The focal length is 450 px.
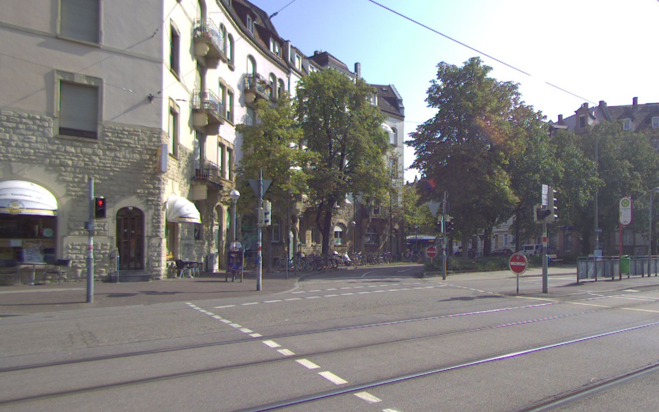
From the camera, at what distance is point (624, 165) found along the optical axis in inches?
1465

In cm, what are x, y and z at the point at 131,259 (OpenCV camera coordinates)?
(-778, 205, 1839)

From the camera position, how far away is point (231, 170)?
1148 inches

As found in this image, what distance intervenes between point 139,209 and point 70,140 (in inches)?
129

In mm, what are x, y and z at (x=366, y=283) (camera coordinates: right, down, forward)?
(1467, 2900, 17162)

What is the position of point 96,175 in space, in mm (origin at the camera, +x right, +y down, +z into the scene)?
(-8670, -1077, 17759)

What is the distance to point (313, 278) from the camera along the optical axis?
20.1 meters

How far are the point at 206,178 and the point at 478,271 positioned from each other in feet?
49.5

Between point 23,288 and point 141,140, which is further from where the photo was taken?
point 141,140

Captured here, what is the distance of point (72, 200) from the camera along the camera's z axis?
17.3m

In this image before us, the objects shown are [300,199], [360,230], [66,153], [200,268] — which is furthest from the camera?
[360,230]

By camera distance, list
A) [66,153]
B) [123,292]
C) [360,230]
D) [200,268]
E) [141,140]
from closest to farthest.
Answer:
[123,292] → [66,153] → [141,140] → [200,268] → [360,230]

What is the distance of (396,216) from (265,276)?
31.7 metres

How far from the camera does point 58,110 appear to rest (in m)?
17.5

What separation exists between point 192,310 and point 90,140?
1014 cm

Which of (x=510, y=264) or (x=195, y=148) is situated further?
(x=195, y=148)

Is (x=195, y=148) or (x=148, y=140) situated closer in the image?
(x=148, y=140)

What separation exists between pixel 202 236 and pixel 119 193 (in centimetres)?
702

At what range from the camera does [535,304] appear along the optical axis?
1073 centimetres

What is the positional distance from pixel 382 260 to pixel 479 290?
26.2m

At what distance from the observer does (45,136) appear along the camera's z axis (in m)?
17.0

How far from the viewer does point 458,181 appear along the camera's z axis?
2780 centimetres

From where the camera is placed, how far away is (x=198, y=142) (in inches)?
977
